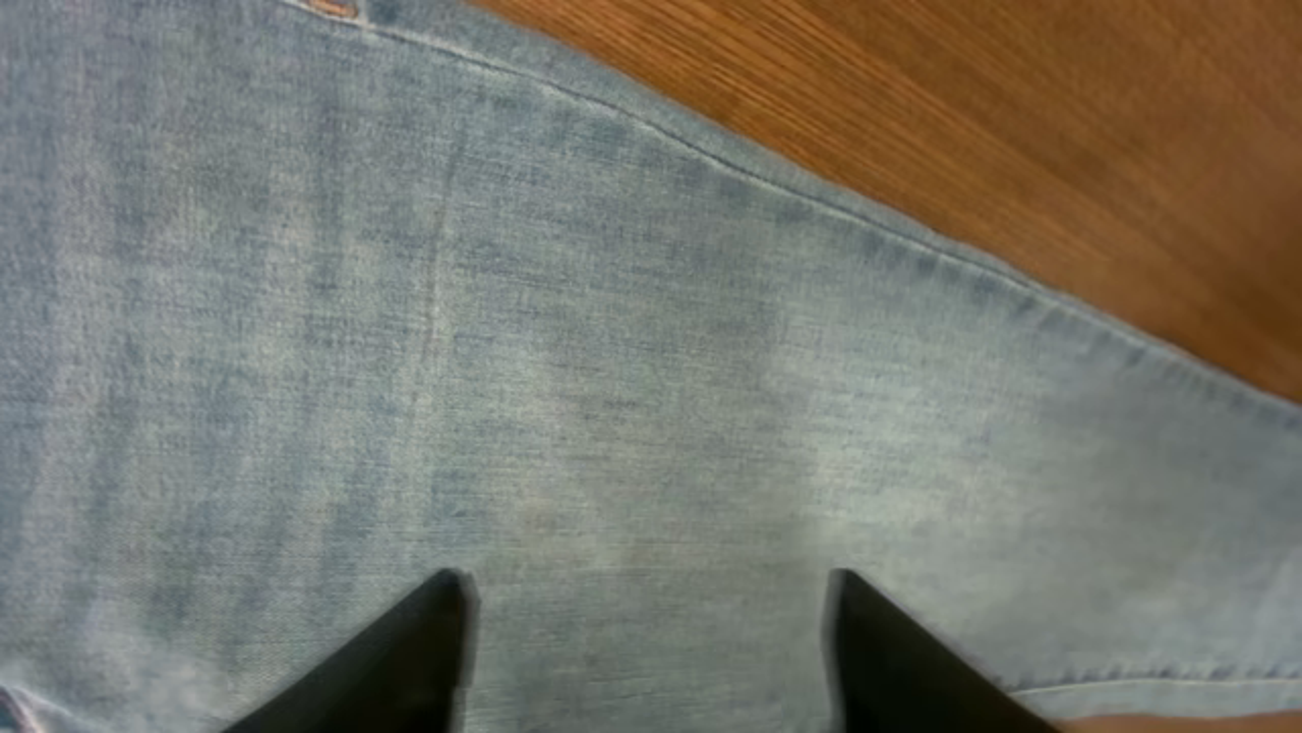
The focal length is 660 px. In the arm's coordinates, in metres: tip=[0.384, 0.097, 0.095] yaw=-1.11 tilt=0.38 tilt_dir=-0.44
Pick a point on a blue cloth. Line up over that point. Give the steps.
Blue cloth: pixel (440, 316)
Going straight down, the gripper lands at: (542, 403)
Error right in the image ≈ -0.027 m
Error up in the image ≈ 0.027 m
Image right, in the arm's axes = (cos(yaw), sin(yaw)) = (cos(-1.11), sin(-1.11)) = (0.445, -0.896)
Image up, in the arm's axes = (-sin(yaw), cos(yaw)) = (0.896, 0.445)
Move = error right × image right + error up × image up = -0.027 × (0.445, -0.896) + 0.027 × (0.896, 0.445) = (0.012, 0.036) m
Goal = tip + move = (0.384, 0.097) + (0.012, 0.036) = (0.396, 0.133) m
Distance to move = √(0.012² + 0.036²) = 0.038 m
Already lined up (within 0.02 m)? 0.038 ≥ 0.02, so no
